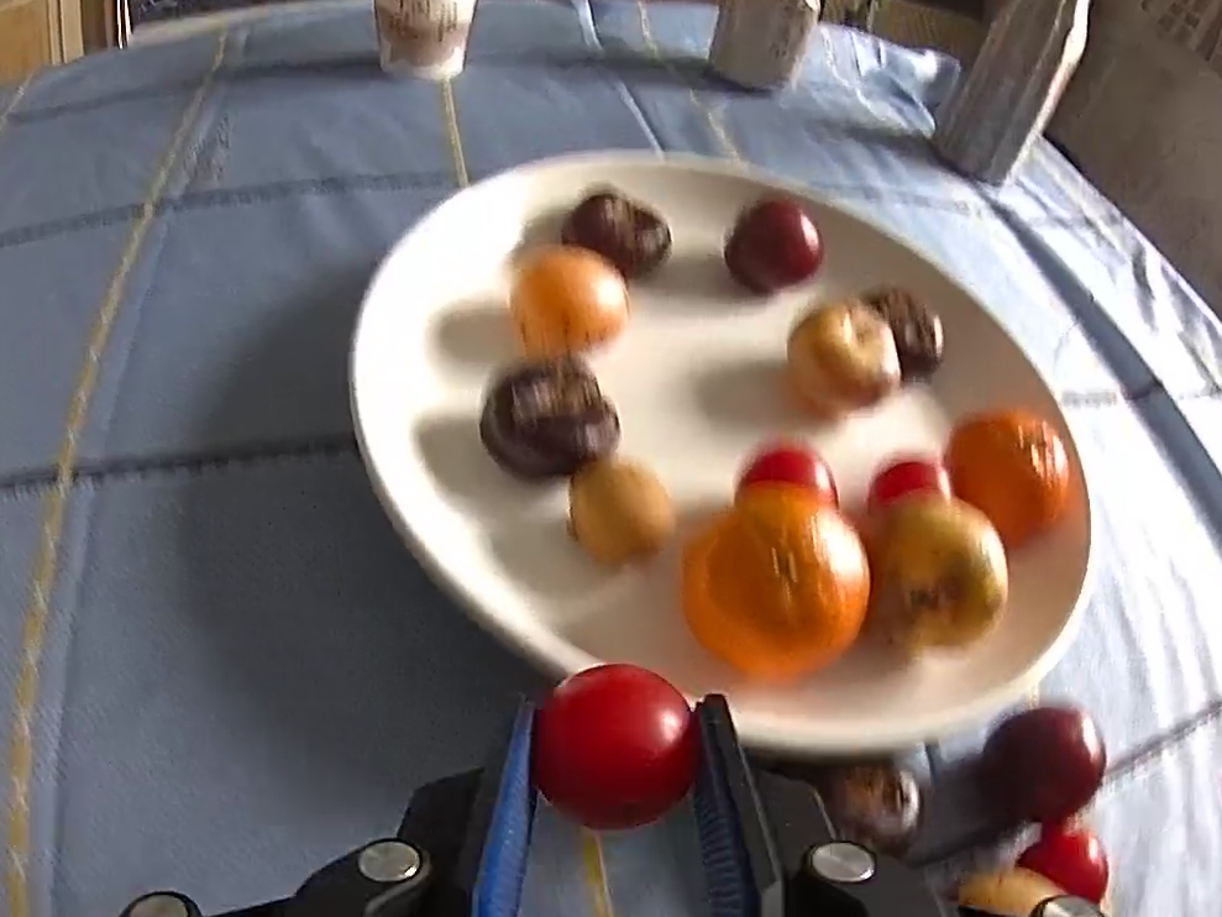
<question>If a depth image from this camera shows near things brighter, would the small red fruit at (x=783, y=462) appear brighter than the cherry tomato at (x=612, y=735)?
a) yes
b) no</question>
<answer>b</answer>
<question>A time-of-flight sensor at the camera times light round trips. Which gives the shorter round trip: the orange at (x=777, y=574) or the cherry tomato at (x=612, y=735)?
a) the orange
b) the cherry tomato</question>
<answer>b</answer>
